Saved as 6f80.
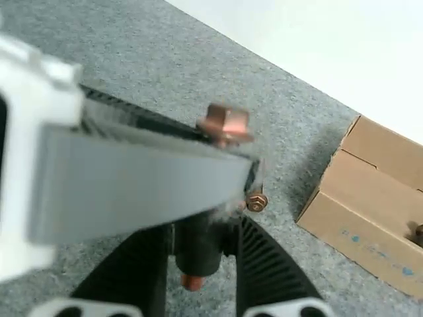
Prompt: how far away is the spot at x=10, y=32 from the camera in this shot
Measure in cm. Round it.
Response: approximately 40 cm

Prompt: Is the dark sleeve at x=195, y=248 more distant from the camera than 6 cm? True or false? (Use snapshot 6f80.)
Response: true

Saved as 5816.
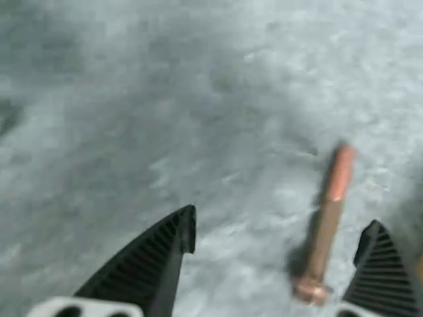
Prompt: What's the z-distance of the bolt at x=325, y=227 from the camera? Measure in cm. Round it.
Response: approximately 15 cm

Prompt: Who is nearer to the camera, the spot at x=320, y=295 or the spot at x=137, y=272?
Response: the spot at x=137, y=272

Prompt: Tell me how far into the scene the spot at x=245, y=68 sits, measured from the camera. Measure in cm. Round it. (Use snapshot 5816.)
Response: approximately 15 cm

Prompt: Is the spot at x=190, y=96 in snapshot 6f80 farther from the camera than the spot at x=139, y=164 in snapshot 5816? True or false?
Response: true

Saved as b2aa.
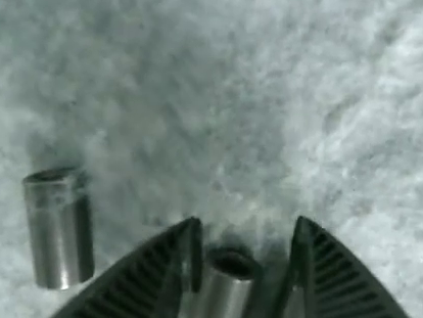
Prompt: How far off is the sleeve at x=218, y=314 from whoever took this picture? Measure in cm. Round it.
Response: approximately 13 cm

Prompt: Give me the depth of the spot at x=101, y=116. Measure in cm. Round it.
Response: approximately 14 cm

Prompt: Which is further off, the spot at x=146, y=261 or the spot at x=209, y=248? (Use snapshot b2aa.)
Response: the spot at x=209, y=248

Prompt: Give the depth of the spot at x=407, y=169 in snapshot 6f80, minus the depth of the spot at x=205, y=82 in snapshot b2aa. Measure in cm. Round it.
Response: 21 cm

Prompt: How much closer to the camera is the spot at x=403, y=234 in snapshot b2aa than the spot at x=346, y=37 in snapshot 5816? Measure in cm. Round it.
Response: 3 cm

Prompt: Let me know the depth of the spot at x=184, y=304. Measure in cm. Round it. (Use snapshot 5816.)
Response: approximately 14 cm

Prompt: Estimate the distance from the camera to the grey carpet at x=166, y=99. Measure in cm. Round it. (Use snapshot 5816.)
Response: approximately 15 cm

